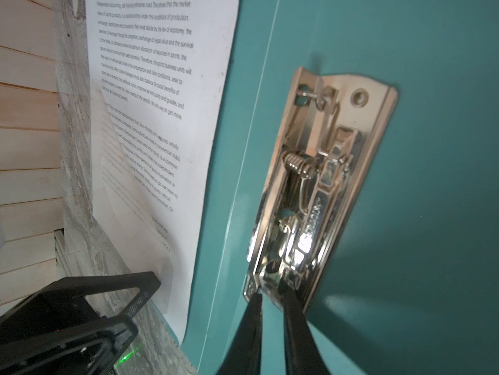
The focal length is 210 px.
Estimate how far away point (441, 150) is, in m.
0.06
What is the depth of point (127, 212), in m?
0.20
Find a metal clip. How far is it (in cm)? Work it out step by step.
Position in the image: (329, 137)
Opposite edges: (291, 288), (348, 74)
Apparent size = √((348 − 291)² + (288 − 74)²) = 221 px
True size ≈ 8.2 cm
Distance from the camera = focal length × true size / apparent size = 210 × 8.2 / 221 = 7.8 cm
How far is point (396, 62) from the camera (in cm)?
6.4
